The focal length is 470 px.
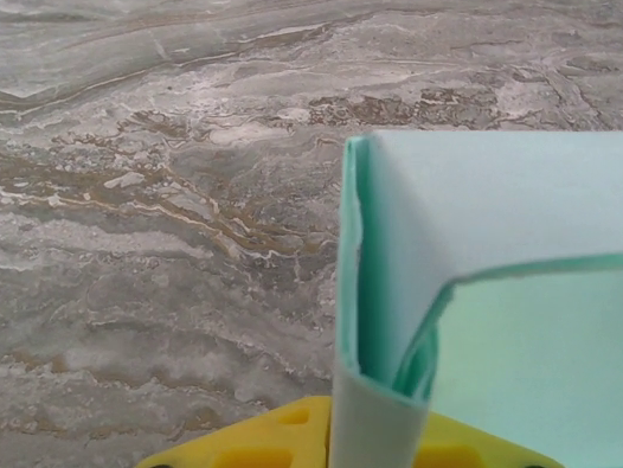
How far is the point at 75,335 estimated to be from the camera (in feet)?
0.527

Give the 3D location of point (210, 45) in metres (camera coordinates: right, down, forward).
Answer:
(-0.062, -0.116, 0.293)

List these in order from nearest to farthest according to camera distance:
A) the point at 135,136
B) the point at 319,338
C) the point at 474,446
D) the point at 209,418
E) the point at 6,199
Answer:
1. the point at 474,446
2. the point at 209,418
3. the point at 319,338
4. the point at 6,199
5. the point at 135,136

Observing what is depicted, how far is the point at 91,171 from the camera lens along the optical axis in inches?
8.39

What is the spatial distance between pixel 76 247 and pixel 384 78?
0.645 ft

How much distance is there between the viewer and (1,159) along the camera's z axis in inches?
8.41

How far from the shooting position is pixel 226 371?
6.15 inches

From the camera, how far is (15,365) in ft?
0.501

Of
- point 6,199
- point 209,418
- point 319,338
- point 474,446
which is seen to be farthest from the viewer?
point 6,199

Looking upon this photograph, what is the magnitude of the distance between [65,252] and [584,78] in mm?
330

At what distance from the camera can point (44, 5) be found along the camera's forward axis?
307 mm

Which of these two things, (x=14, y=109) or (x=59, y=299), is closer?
(x=59, y=299)

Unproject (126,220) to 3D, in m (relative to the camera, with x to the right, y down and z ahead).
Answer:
(-0.076, -0.005, 0.196)

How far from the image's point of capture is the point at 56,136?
0.226 m

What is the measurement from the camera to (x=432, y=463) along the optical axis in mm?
68

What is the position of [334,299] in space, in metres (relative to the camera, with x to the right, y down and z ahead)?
(0.009, 0.025, 0.177)

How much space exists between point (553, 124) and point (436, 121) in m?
0.074

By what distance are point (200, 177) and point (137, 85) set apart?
0.268ft

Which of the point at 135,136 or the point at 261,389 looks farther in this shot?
the point at 135,136

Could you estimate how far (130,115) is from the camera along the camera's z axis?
0.241m

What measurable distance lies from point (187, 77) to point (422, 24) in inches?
7.10

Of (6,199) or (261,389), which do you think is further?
(6,199)

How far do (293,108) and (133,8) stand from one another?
0.145 meters
